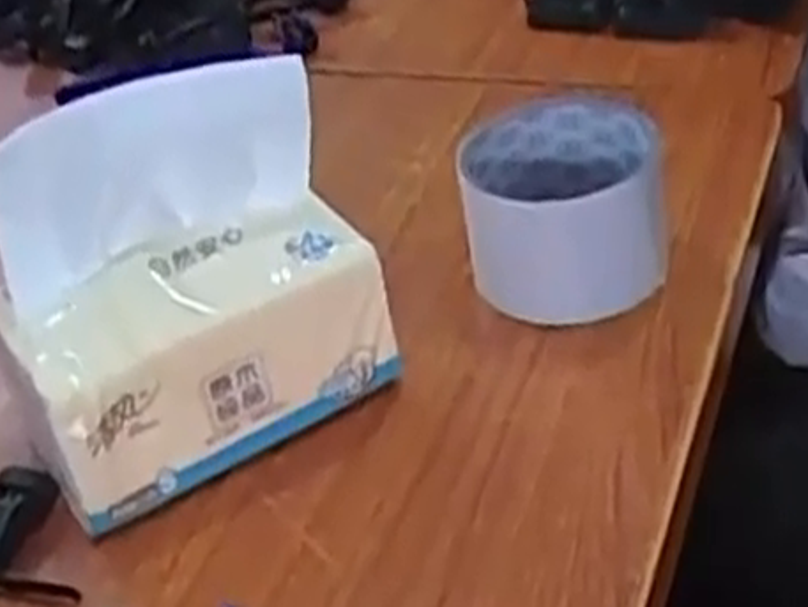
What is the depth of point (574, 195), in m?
0.557
